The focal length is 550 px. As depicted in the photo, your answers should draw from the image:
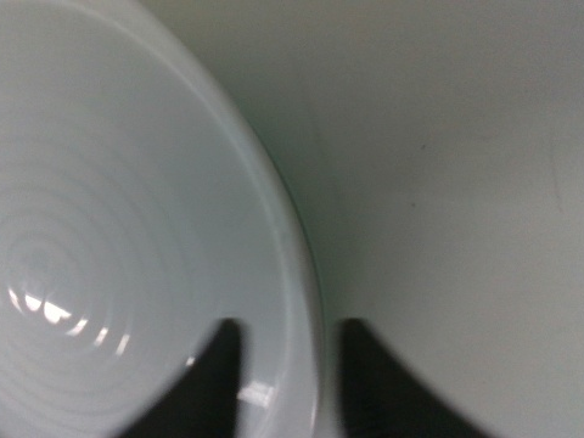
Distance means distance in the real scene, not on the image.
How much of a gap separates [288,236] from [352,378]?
0.053 meters

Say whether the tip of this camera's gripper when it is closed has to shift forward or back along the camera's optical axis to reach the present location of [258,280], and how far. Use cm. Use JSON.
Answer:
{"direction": "forward", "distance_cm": 3.1}

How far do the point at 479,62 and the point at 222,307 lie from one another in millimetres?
93

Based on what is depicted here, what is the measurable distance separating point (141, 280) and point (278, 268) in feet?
0.145

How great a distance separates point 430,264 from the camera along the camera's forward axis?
0.487 ft

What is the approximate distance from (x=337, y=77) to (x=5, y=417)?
0.499 ft

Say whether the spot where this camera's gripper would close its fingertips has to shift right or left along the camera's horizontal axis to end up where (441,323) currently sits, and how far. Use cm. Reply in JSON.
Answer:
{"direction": "right", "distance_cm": 4.1}

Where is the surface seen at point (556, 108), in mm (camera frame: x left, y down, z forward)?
(-62, -26, 136)

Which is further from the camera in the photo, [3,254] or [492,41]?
[3,254]

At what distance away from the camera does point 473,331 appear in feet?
0.488

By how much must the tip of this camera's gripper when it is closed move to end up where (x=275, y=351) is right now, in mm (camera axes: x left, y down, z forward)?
(3, 4, 33)

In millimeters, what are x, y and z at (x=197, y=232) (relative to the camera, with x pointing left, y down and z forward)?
(27, 4, 154)

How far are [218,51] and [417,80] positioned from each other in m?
0.054

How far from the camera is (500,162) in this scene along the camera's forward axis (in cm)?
14.1

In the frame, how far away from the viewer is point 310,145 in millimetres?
149

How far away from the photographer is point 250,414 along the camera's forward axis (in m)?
0.157

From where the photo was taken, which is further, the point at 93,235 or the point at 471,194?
the point at 93,235

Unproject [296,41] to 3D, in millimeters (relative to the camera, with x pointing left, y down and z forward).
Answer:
(-1, -47, 146)

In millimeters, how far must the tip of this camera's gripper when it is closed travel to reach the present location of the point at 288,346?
32

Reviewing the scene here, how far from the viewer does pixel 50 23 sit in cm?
15.5

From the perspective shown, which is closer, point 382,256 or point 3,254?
point 382,256

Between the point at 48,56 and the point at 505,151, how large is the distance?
0.128 meters

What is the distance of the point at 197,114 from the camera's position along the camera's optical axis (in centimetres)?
14.7

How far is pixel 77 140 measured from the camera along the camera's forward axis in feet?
0.519

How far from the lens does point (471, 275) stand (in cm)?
14.6
